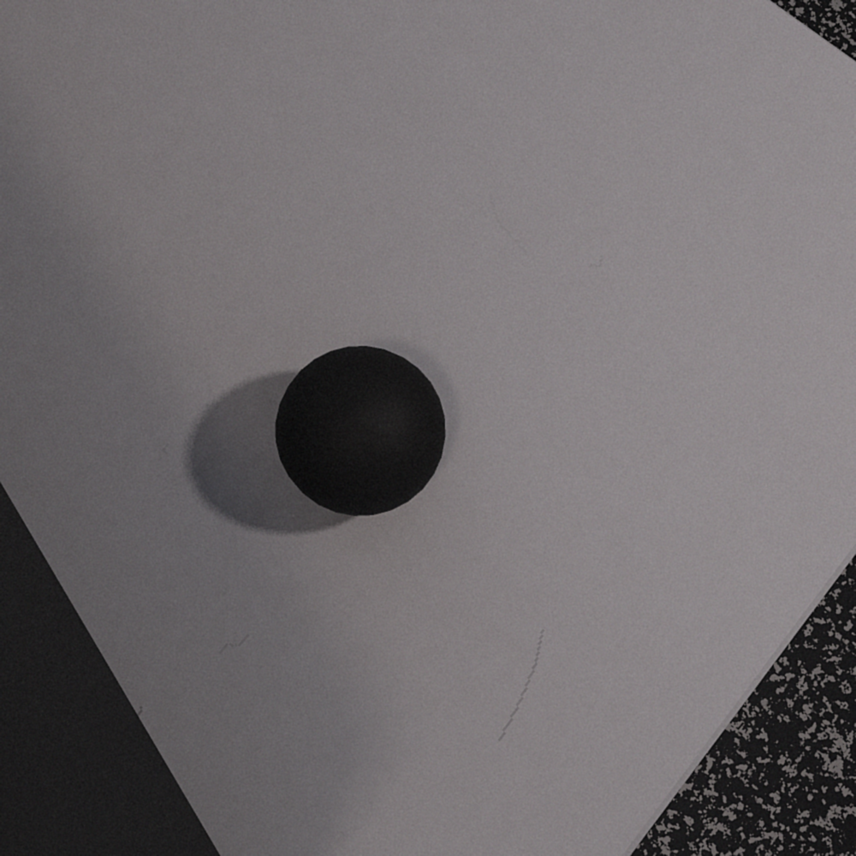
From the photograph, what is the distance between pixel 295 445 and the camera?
235mm

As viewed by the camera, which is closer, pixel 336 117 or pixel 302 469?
pixel 302 469

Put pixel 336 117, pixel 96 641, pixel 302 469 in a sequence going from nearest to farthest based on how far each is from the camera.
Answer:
1. pixel 302 469
2. pixel 96 641
3. pixel 336 117

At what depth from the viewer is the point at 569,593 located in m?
0.26

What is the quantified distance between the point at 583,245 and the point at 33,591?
0.16m

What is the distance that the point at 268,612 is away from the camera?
10.25 inches

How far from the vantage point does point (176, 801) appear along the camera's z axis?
0.24 meters

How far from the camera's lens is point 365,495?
0.23 metres

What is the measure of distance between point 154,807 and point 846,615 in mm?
811

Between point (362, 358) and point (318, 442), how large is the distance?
2.2 cm

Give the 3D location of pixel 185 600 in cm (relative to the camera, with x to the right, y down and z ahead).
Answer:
(-6.0, 4.2, 26.1)

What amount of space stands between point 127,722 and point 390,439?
9.1cm

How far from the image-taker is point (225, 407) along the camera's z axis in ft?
0.89

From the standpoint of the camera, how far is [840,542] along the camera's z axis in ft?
0.87

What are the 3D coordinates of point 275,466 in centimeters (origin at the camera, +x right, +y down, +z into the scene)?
(-3.9, 1.0, 26.7)

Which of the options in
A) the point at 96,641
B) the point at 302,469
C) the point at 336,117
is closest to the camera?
the point at 302,469

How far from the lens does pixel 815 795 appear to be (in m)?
0.89

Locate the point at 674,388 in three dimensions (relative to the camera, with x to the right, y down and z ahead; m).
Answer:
(0.063, -0.010, 0.271)

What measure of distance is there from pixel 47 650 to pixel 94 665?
26 mm

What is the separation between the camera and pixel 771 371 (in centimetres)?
27.2

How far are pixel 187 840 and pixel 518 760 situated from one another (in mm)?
78

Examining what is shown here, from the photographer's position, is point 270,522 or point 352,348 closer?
point 352,348
